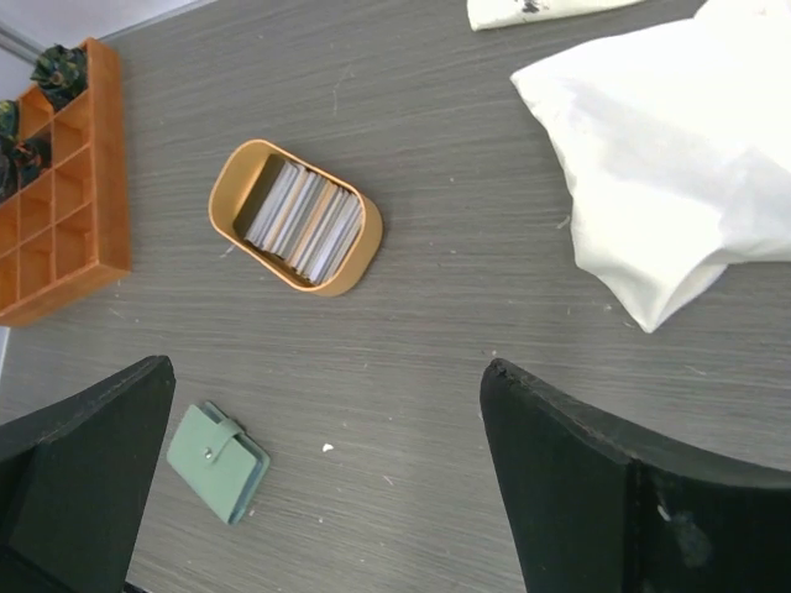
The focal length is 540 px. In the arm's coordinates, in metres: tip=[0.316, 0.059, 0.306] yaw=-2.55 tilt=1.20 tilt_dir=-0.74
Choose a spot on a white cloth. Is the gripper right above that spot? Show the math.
White cloth: pixel (705, 161)
Spot straight below the gripper: (537, 415)
Offset right in the picture ≈ 0.119 m
Offset up in the picture ≈ 0.132 m
Picture right, in the arm's axes = (cos(yaw), sin(yaw)) = (cos(-2.55), sin(-2.55)) = (-0.830, -0.558)
Picture up, in the arm's axes = (-sin(yaw), cos(yaw)) = (0.558, -0.830)
Move = offset right * picture right + offset up * picture up = 0.119 * (-0.830, -0.558) + 0.132 * (0.558, -0.830) = (-0.025, -0.176) m
Goal = tip + move = (0.316, 0.059) + (-0.025, -0.176) = (0.291, -0.117) m
Distance to move = sqrt((-0.025)^2 + (-0.176)^2) = 0.178 m
Lined up (within 0.02 m)? 0.178 >= 0.02, so no
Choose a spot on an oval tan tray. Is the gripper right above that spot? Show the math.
Oval tan tray: pixel (362, 252)
Spot straight below the gripper: (537, 415)
Offset right in the picture ≈ -0.127 m
Offset up in the picture ≈ 0.142 m
Picture right, in the arm's axes = (cos(yaw), sin(yaw)) = (cos(-2.55), sin(-2.55)) = (-0.830, -0.558)
Picture up, in the arm's axes = (-sin(yaw), cos(yaw)) = (0.558, -0.830)
Move = offset right * picture right + offset up * picture up = -0.127 * (-0.830, -0.558) + 0.142 * (0.558, -0.830) = (0.185, -0.047) m
Goal = tip + move = (0.316, 0.059) + (0.185, -0.047) = (0.501, 0.012) m
Distance to move = sqrt(0.185^2 + (-0.047)^2) = 0.191 m
Lined up (within 0.02 m)? 0.191 >= 0.02, so no
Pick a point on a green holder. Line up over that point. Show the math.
Green holder: pixel (216, 461)
Spot straight below the gripper: (537, 415)
Offset right in the picture ≈ -0.299 m
Offset up in the picture ≈ -0.036 m
Picture right, in the arm's axes = (cos(yaw), sin(yaw)) = (cos(-2.55), sin(-2.55)) = (-0.830, -0.558)
Picture up, in the arm's axes = (-sin(yaw), cos(yaw)) = (0.558, -0.830)
Move = offset right * picture right + offset up * picture up = -0.299 * (-0.830, -0.558) + (-0.036) * (0.558, -0.830) = (0.228, 0.197) m
Goal = tip + move = (0.316, 0.059) + (0.228, 0.197) = (0.544, 0.256) m
Distance to move = sqrt(0.228^2 + 0.197^2) = 0.301 m
Lined up before the move (within 0.02 m)? 0.301 >= 0.02, so no
